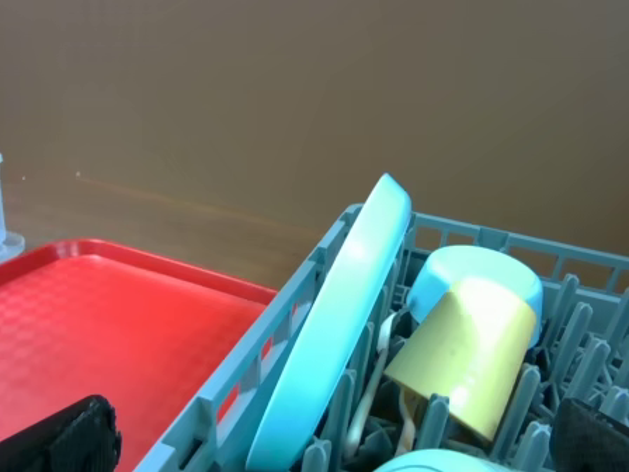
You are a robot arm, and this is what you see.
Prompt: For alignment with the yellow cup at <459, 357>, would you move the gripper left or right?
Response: right

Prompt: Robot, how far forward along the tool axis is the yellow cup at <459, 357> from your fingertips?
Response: around 5.6 inches

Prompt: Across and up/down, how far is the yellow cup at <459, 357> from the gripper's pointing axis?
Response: right by 2.8 inches, down by 3.6 inches

